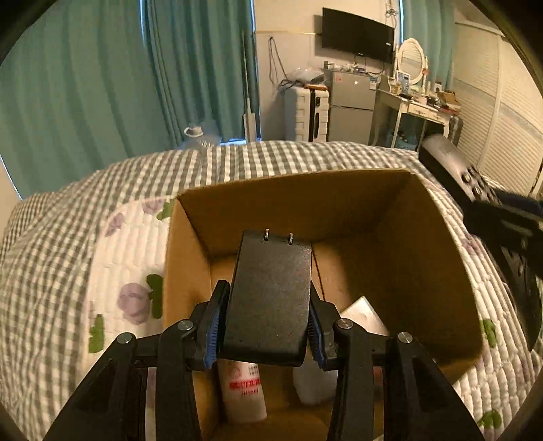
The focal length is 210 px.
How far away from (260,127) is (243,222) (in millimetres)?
1948

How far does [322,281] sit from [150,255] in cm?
20.6

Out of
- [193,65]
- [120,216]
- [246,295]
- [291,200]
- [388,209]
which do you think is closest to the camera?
[246,295]

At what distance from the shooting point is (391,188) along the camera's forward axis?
0.588 ft

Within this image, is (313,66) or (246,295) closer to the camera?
(246,295)

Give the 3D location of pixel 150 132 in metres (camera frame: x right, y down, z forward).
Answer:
(-0.927, -0.824, 1.393)

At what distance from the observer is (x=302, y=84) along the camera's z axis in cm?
128.2

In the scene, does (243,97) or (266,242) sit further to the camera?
(243,97)

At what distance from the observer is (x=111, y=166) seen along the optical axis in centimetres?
35.7

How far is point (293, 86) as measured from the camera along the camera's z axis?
1.32 m

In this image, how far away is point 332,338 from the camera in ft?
0.24

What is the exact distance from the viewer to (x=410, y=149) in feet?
4.89

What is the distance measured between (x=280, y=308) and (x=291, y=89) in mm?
1668

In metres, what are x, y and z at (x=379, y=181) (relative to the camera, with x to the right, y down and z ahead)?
(0.109, -0.047, 0.170)

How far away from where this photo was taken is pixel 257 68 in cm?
140.8

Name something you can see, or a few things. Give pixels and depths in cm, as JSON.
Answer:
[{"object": "white block", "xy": [365, 315], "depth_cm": 16.9}, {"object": "white flowered quilt", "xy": [129, 258], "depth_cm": 22.0}, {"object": "black plug adapter", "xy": [272, 292], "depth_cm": 9.3}, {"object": "open cardboard box", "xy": [438, 258], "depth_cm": 13.6}]

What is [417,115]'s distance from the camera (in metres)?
1.23

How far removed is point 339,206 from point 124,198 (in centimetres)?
31.1
